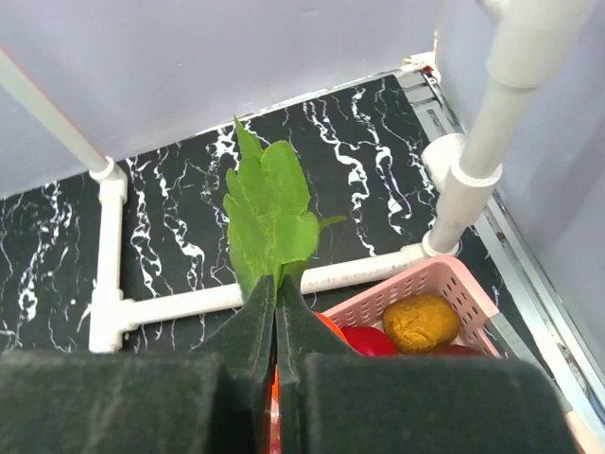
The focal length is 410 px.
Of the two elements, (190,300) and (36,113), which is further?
(190,300)

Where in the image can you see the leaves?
(271,209)

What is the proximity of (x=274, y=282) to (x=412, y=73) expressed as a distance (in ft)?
1.685

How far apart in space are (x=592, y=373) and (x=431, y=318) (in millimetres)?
168

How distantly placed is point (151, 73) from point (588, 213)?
473 millimetres

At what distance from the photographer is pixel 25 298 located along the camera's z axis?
19.37 inches

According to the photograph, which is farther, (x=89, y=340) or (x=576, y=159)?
(x=89, y=340)

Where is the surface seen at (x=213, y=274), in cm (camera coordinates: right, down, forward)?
(-10.5, 5.6, 47.3)

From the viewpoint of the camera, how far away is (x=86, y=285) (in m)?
0.488

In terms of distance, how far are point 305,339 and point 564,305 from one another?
0.432 metres

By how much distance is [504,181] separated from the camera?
46.7 centimetres

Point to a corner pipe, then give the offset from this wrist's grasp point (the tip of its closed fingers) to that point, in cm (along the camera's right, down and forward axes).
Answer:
[484, 142], offset (12.0, -7.2, 10.6)

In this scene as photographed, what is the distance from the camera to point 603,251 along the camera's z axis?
34.9 cm

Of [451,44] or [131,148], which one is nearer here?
[451,44]

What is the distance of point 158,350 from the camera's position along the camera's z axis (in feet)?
1.444

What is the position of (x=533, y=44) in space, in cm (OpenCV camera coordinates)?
(10.3, -8.1, 18.8)

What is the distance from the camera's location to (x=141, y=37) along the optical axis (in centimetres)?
44.4

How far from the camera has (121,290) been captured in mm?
462

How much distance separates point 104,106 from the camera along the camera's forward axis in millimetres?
503
